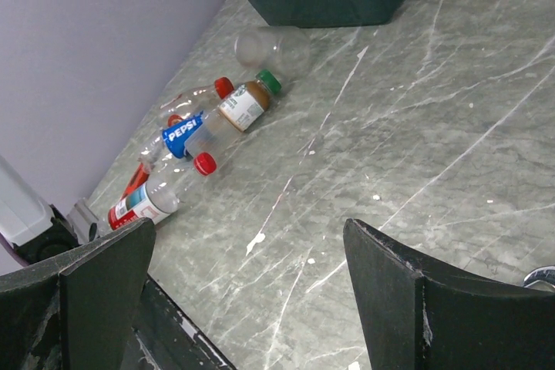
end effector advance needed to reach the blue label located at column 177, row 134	0.33 metres
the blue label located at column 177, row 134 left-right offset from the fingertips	left: 0.13 metres
